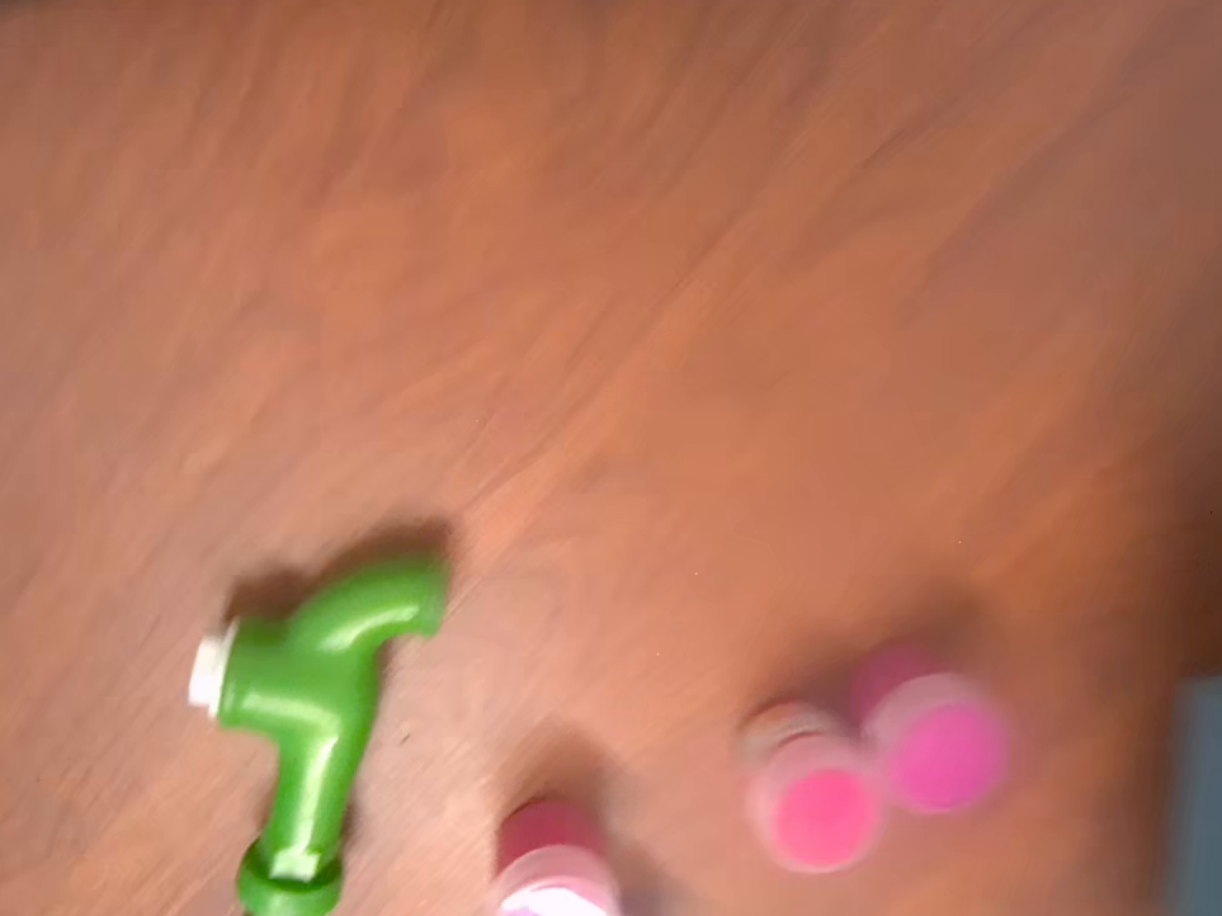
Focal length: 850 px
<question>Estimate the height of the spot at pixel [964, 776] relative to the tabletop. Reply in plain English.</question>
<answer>Its height is 1.3in.</answer>
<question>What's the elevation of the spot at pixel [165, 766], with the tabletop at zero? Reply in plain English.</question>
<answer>Its height is 0.0in.</answer>
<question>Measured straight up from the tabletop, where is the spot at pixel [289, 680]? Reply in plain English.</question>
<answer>Its height is 0.9in.</answer>
